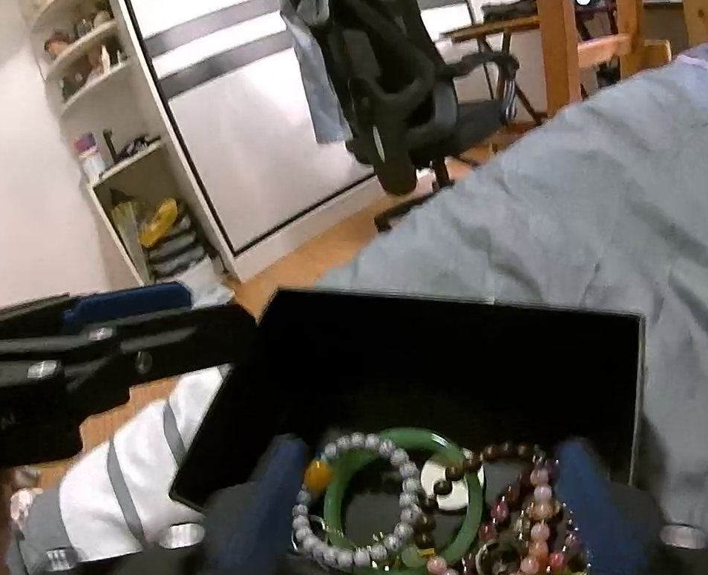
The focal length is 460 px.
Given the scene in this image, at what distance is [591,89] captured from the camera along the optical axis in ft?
5.93

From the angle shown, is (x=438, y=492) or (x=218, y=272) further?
(x=218, y=272)

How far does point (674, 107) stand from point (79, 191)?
229.6 cm

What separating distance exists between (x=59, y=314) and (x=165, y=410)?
5.07 inches

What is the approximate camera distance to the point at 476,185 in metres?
0.34

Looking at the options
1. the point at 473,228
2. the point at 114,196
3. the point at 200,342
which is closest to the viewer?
the point at 200,342

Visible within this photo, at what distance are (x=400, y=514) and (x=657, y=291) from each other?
0.19 metres

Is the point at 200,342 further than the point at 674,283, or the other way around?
the point at 674,283

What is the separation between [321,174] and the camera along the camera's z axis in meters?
2.13

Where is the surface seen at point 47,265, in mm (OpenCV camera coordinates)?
(-1533, -150, 1914)

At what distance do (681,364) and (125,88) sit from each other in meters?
2.33

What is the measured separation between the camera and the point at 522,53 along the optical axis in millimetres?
2061

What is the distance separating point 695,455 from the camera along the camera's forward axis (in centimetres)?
14.6

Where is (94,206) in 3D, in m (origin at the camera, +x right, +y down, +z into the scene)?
(-1.280, -0.416, 1.972)

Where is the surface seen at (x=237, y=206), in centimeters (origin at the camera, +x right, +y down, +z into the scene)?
(-51.6, -35.8, 196.6)

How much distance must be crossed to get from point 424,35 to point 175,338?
1.32 metres

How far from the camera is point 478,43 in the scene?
1976 millimetres

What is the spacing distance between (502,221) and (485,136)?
124.7 cm

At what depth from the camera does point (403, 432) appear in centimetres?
21.1

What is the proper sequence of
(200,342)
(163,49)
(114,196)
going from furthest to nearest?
(114,196) → (163,49) → (200,342)

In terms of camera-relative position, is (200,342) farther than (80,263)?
No

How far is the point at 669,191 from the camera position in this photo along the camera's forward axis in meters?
0.26

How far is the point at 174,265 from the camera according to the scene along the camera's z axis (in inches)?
80.45
